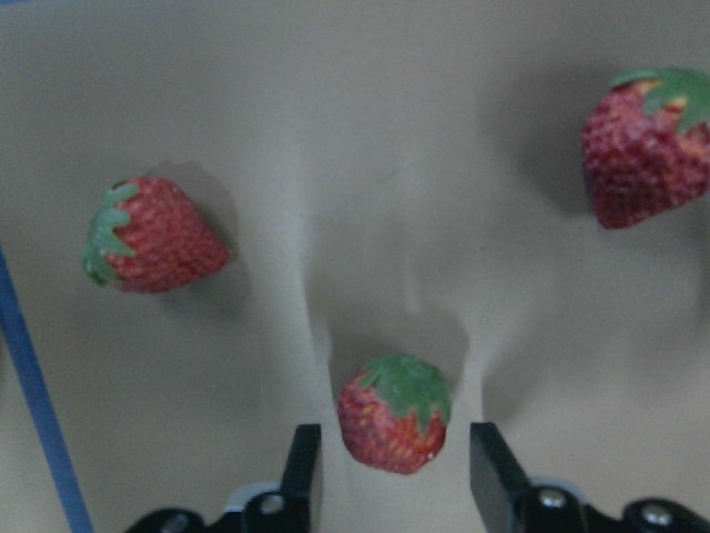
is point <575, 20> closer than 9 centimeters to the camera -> No
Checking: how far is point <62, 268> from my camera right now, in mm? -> 160 millimeters
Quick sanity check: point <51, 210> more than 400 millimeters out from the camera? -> No
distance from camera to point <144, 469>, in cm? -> 17.9 centimeters
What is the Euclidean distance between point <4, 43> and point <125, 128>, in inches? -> 1.6 inches
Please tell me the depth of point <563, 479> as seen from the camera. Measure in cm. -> 16.1 centimeters
